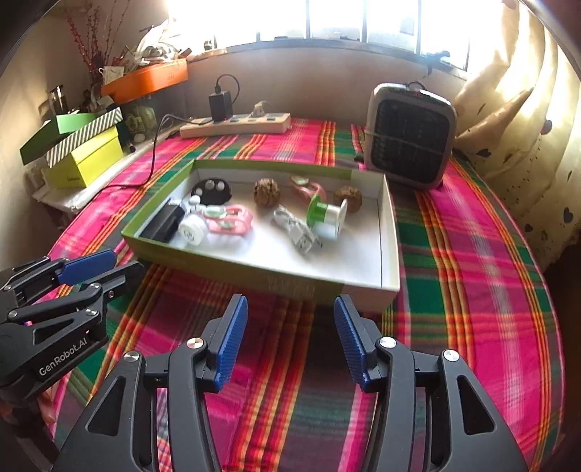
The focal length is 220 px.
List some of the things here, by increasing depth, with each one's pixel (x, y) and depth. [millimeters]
- green shallow box: [362, 264]; 184 mm
- white round cap: [193, 228]; 185 mm
- green and white spool: [327, 220]; 192 mm
- white USB cable: [303, 237]; 192 mm
- pink plastic clip: [237, 219]; 201 mm
- gray portable heater: [410, 132]; 216 mm
- pink plastic clip: [304, 189]; 225 mm
- orange box: [139, 83]; 358 mm
- white power strip: [272, 123]; 396 mm
- black power adapter: [221, 103]; 398 mm

